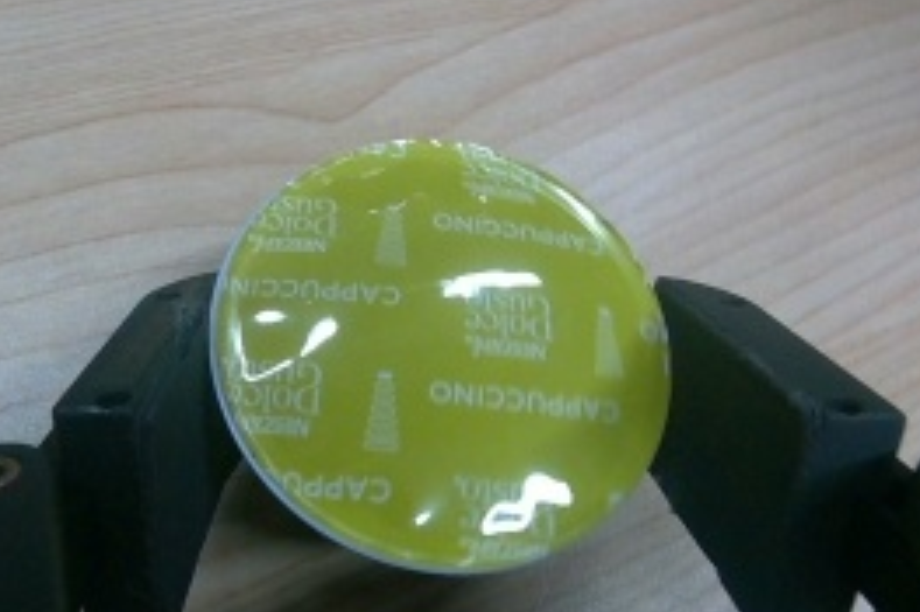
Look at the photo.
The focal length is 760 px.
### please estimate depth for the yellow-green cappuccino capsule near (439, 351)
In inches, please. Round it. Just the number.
3

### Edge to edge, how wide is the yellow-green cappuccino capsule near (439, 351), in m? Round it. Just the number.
0.05

